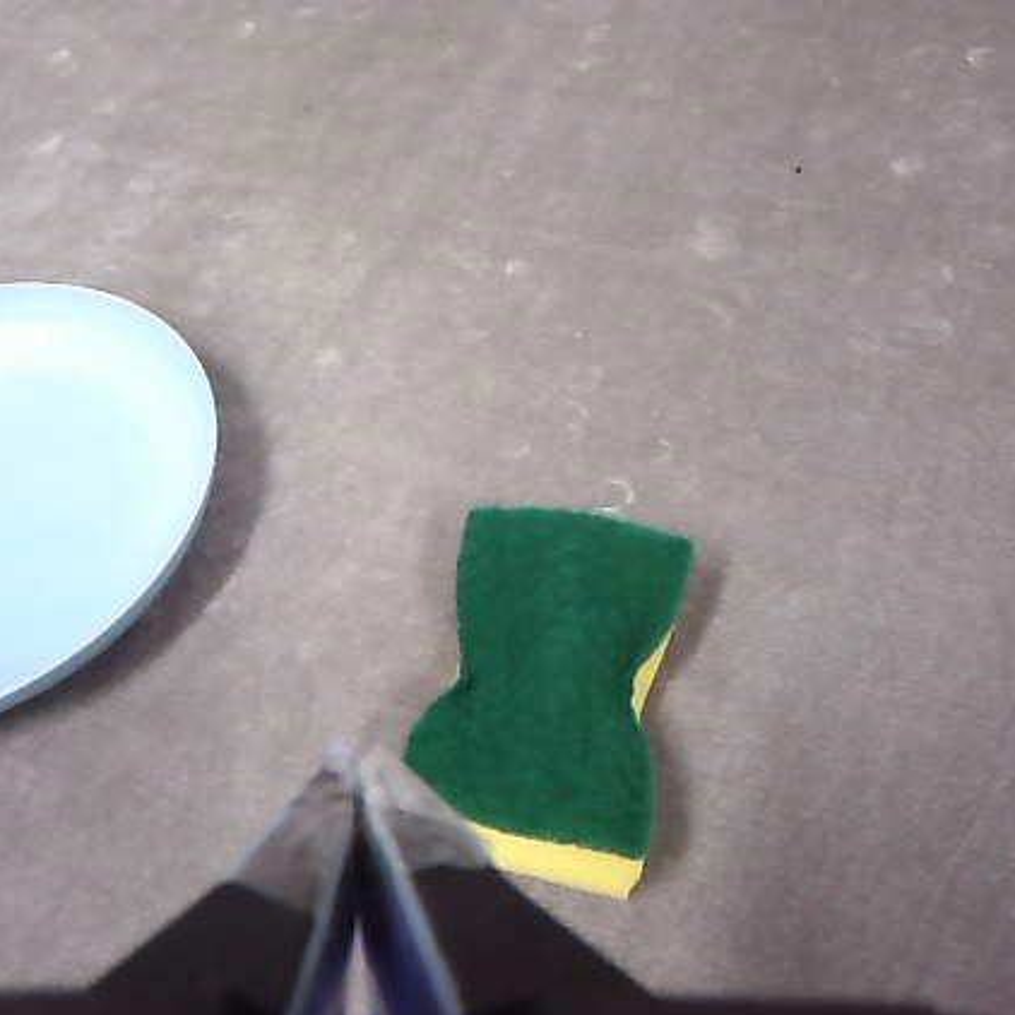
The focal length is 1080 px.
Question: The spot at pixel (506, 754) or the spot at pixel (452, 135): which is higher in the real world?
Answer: Of the spot at pixel (506, 754) and the spot at pixel (452, 135), the spot at pixel (506, 754) is higher.

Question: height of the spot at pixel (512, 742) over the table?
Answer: Relative to the table, the height of the spot at pixel (512, 742) is 34 mm.

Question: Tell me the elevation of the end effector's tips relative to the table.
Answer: To bring its tips level with the table, the hand must descend 171 mm.

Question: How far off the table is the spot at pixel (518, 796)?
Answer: The spot at pixel (518, 796) is 33 mm above the table.

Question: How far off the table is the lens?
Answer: The lens's height over the table is 294 mm.

